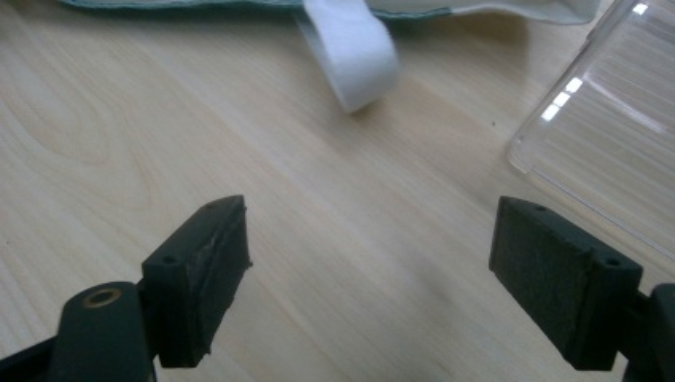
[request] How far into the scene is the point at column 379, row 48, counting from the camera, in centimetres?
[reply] about 13.7 cm
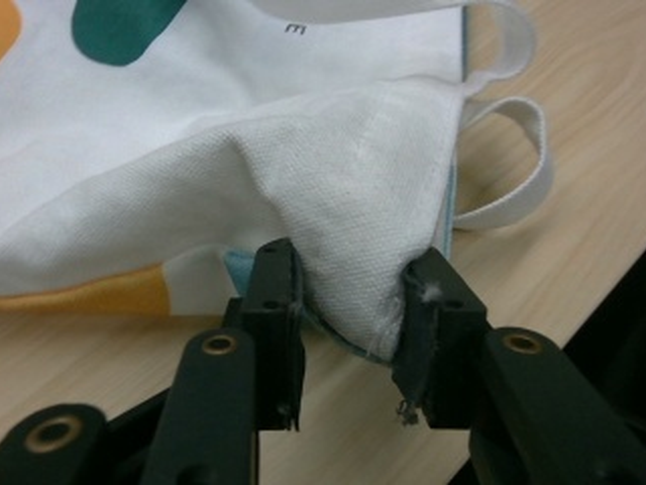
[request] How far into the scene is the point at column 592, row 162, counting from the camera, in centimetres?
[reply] about 19.1 cm
